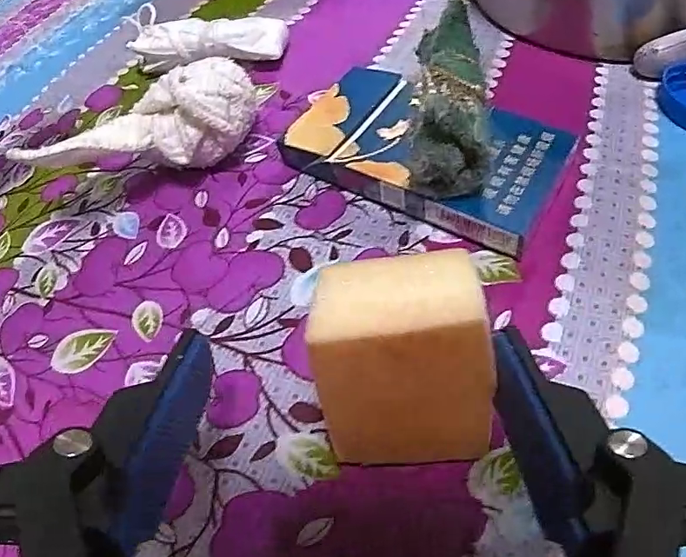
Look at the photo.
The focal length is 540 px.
Operator: Say the depth of the point at x=495, y=69. [cm] Digits only.
Robot: 22.8
Operator: Distance between the point at x=586, y=368 and the point at x=437, y=211 please
[cm] Digits only.
Robot: 7.0
Operator: So how far away from us is the point at x=586, y=368 in this picture? [cm] Digits only.
Robot: 14.3
